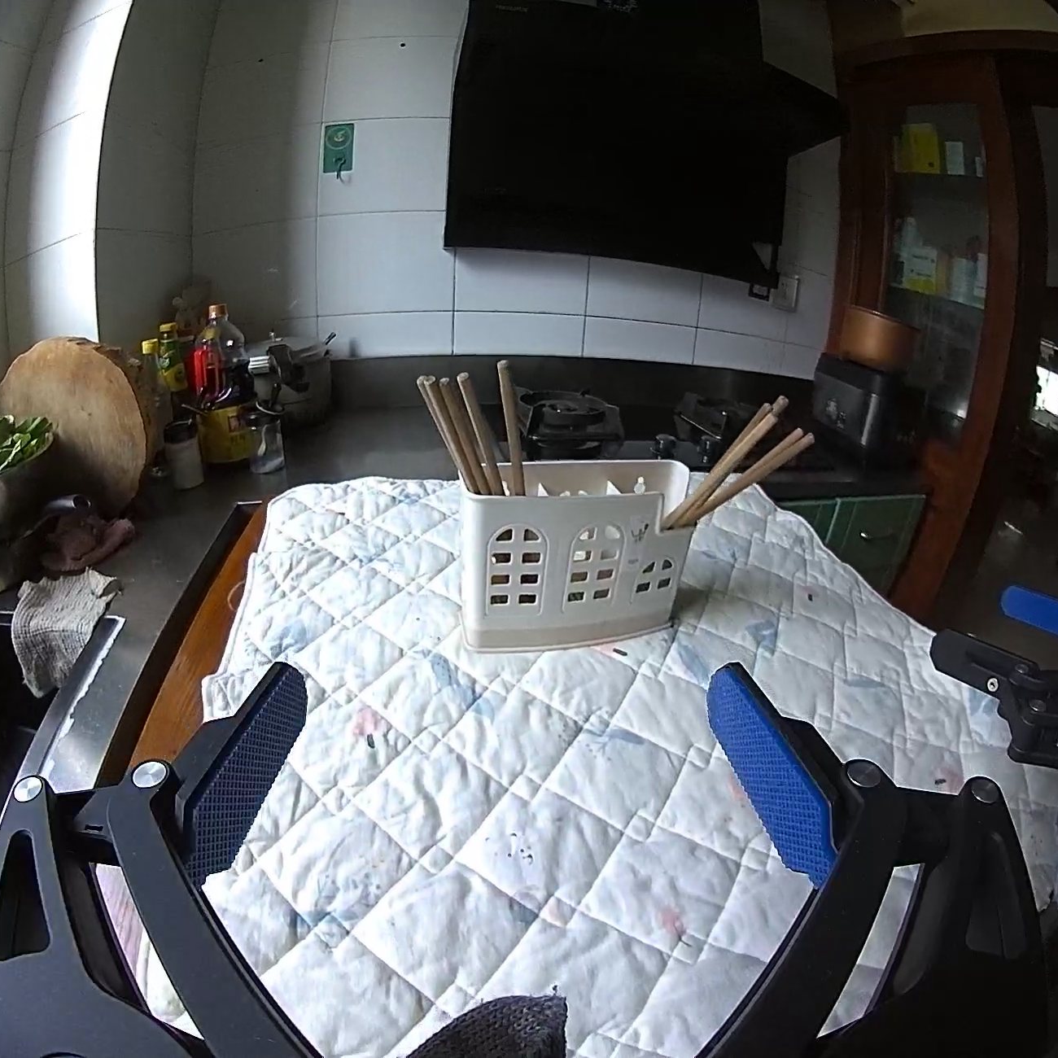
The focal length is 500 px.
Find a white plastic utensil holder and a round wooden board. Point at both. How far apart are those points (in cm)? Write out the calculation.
White plastic utensil holder: pixel (576, 563), depth ≈ 38.2 cm
Round wooden board: pixel (93, 424), depth ≈ 52.9 cm
Offset in the image plane ≈ 67.4 cm
Depth offset = 52.9 - 38.2 = 14.7 cm
Total distance = sqrt(offset in the image plane^2 + depth offset^2) = sqrt(67.4^2 + 14.7^2) = 69.0 cm
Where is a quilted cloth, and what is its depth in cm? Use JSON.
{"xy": [472, 828], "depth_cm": 26.5}
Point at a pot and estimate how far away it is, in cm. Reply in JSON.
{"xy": [875, 339], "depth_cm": 91.8}
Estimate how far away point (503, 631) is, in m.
0.405
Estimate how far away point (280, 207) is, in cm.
90.9
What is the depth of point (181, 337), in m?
0.787
